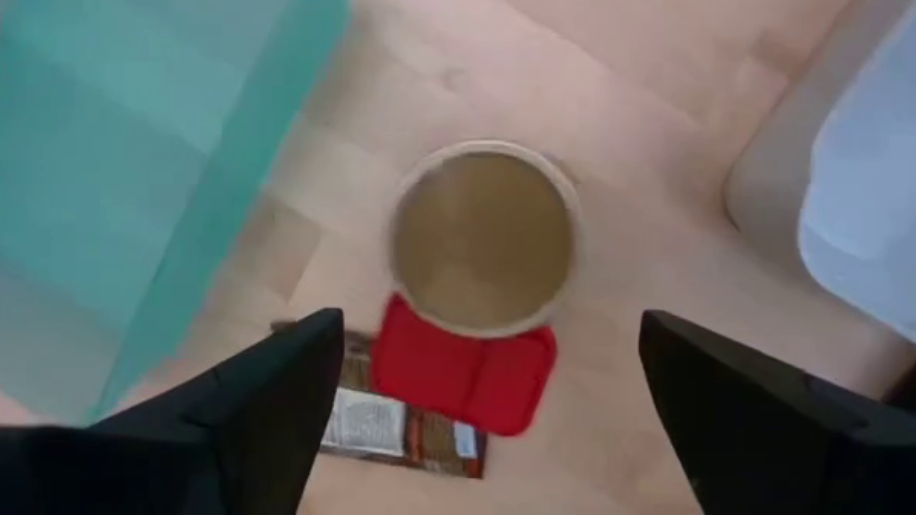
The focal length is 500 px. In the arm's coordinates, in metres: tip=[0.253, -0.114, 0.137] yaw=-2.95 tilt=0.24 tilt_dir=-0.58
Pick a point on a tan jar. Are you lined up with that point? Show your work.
Tan jar: at (483, 239)
Going straight down, the gripper lands at: (504, 282)
Gap right in the image ≈ -0.007 m
Gap up in the image ≈ 0.013 m
Image right, in the arm's axes = (cos(yaw), sin(yaw)) = (cos(-2.95), sin(-2.95)) = (-0.982, -0.190)
Image up, in the arm's axes = (-sin(yaw), cos(yaw)) = (0.190, -0.982)
Move = gap right × image right + gap up × image up = -0.007 × (-0.982, -0.190) + 0.013 × (0.190, -0.982) = (0.009, -0.011) m
Goal = tip + move = (0.253, -0.114) + (0.009, -0.011) = (0.262, -0.125) m
Length of the move = √(0.009² + (-0.011)²) = 0.014 m
Lined up (within 0.02 m)? 0.014 < 0.02, so yes
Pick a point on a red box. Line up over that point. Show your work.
Red box: at (466, 374)
Going straight down, the gripper lands at: (504, 282)
Gap right in the image ≈ -0.014 m
Gap up in the image ≈ -0.043 m
Image right, in the arm's axes = (cos(yaw), sin(yaw)) = (cos(-2.95), sin(-2.95)) = (-0.982, -0.190)
Image up, in the arm's axes = (-sin(yaw), cos(yaw)) = (0.190, -0.982)
Move = gap right × image right + gap up × image up = -0.014 × (-0.982, -0.190) + (-0.043) × (0.190, -0.982) = (0.006, 0.045) m
Goal = tip + move = (0.253, -0.114) + (0.006, 0.045) = (0.259, -0.069) m
Length of the move = √(0.006² + 0.045²) = 0.045 m
Lined up to begin with (within 0.02 m)? 0.045 ≥ 0.02, so no
